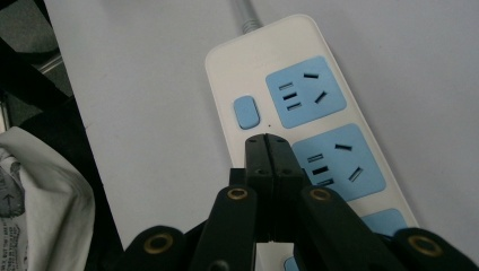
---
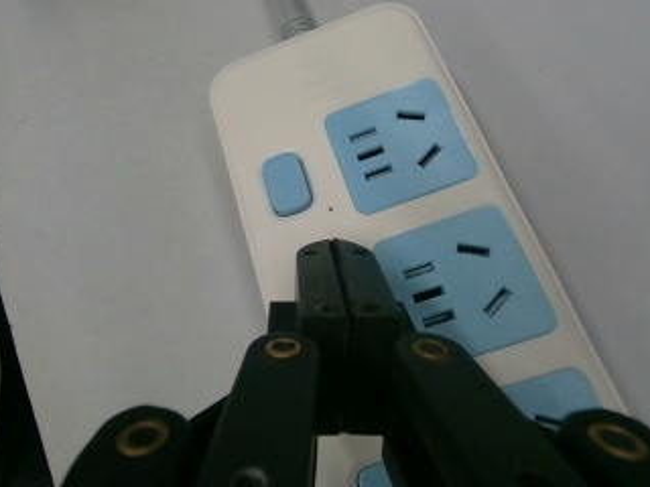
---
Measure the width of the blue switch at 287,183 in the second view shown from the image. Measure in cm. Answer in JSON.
{"estimate_cm": 1.2}
